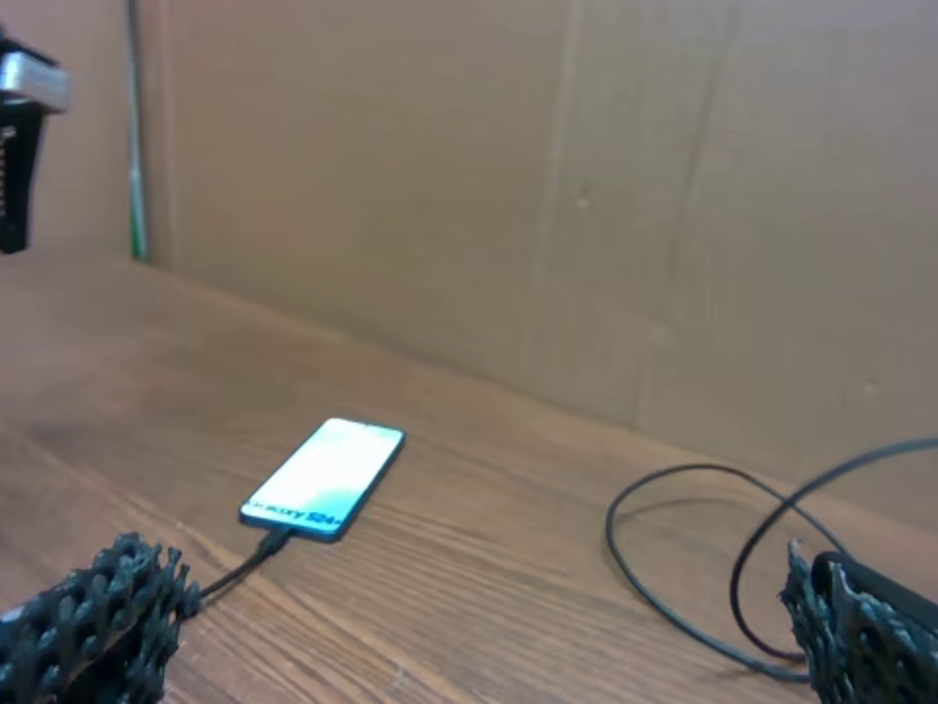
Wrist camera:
**How far forward until the jaws are level with the phone at (311,497)?
1. 162 millimeters 2. 302 millimeters 3. 86 millimeters 4. 566 millimeters**
2.

**Does the end effector need a leftward or rightward shift to align with the phone at (311,497)?
1. left 2. right**
1.

